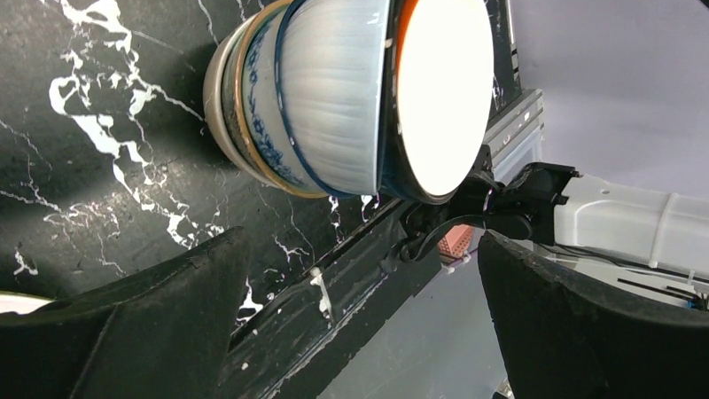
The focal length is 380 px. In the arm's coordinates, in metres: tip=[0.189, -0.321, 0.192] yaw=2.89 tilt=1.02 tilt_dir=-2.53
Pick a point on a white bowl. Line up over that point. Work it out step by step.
White bowl: at (335, 33)
Where the gripper would land: (184, 184)
Error right in the picture ~ 0.014 m
Error up in the picture ~ 0.081 m
Picture right, in the arm's axes = (cos(yaw), sin(yaw)) = (cos(2.89), sin(2.89)) = (-0.969, 0.249)
Picture up, in the arm's axes = (-sin(yaw), cos(yaw)) = (-0.249, -0.969)
Move = error right * picture right + error up * picture up = 0.014 * (-0.969, 0.249) + 0.081 * (-0.249, -0.969) = (-0.034, -0.075) m
Target = tip + move = (0.189, -0.321) + (-0.034, -0.075) = (0.155, -0.396) m
Distance to move = sqrt((-0.034)**2 + (-0.075)**2) = 0.082 m
Already lined up (within 0.02 m)? 0.082 >= 0.02, so no
